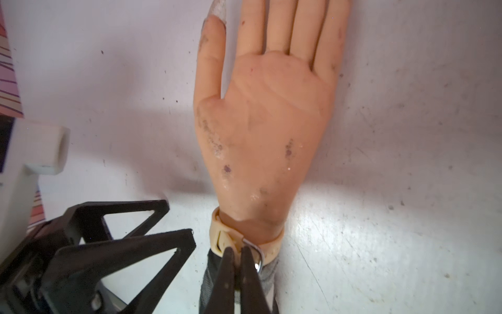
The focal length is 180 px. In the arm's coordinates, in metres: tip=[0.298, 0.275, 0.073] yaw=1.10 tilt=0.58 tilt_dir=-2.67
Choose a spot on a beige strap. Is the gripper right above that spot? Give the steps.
Beige strap: pixel (220, 232)
Going straight down, the gripper lands at: (257, 241)
Offset right in the picture ~ -0.021 m
Offset up in the picture ~ 0.005 m
Picture right, in the arm's axes = (cos(yaw), sin(yaw)) = (cos(1.10), sin(1.10)) = (0.454, 0.891)
Picture up, in the arm's axes = (-sin(yaw), cos(yaw)) = (-0.891, 0.454)
Move = offset right * picture right + offset up * picture up = -0.021 * (0.454, 0.891) + 0.005 * (-0.891, 0.454) = (-0.014, -0.016) m
New position = tip + move = (0.298, 0.275) + (-0.014, -0.016) = (0.284, 0.259) m
Distance to move = sqrt((-0.014)**2 + (-0.016)**2) = 0.021 m
Lined up (within 0.02 m)? 0.021 >= 0.02, so no
